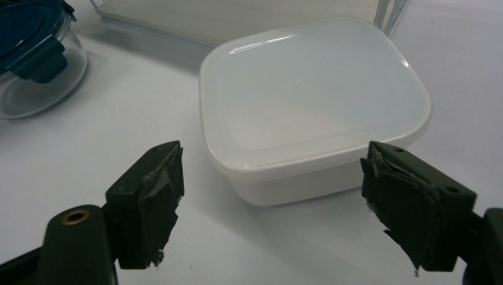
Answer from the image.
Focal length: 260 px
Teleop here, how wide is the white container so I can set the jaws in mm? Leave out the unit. 121
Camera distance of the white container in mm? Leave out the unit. 142
